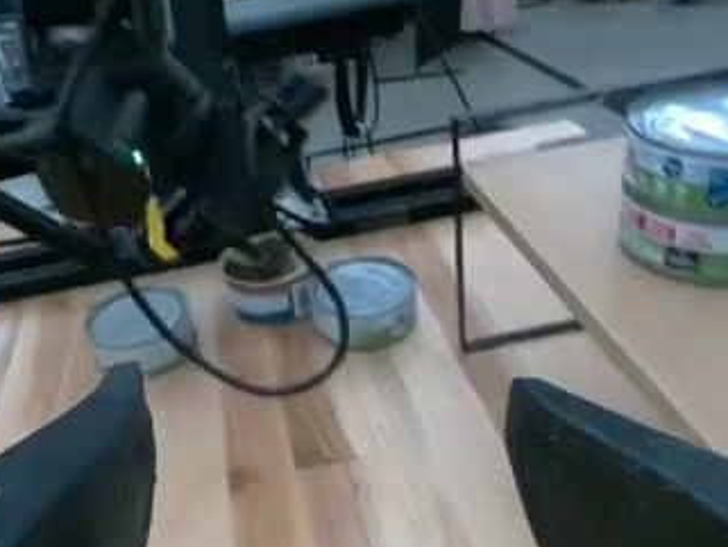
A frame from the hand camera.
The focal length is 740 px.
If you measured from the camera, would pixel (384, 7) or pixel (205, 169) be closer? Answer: Pixel (205, 169)
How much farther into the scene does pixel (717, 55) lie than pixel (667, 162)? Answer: About 131 inches
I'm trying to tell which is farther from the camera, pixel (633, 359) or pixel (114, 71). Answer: Pixel (114, 71)
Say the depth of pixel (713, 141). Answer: About 13 inches
